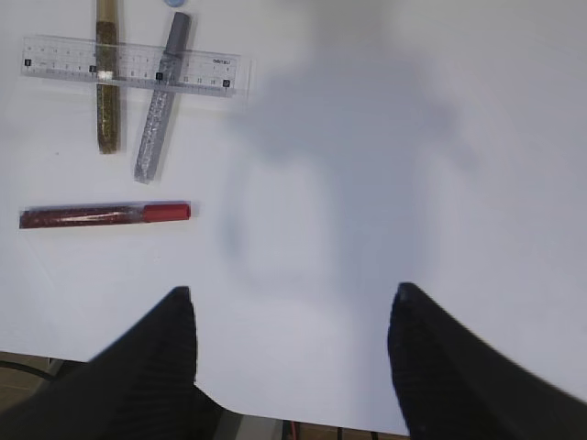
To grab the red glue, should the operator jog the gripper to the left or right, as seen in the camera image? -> left
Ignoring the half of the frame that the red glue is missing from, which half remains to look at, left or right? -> left
